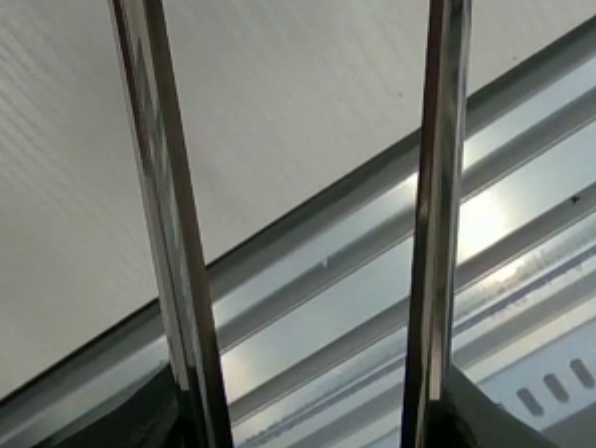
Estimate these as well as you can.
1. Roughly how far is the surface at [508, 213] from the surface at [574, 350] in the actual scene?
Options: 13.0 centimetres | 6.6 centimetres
6.6 centimetres
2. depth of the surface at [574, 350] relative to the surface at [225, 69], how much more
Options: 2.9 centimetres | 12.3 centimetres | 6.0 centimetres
6.0 centimetres
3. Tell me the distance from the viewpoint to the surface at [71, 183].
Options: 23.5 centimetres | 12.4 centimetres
23.5 centimetres
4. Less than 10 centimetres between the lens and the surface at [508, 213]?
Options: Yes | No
No
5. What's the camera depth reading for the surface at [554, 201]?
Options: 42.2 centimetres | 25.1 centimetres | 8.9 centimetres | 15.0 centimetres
25.1 centimetres
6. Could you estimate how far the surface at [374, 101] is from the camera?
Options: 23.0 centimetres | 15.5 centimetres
23.0 centimetres
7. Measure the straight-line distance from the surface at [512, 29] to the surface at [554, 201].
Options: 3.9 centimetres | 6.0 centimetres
6.0 centimetres
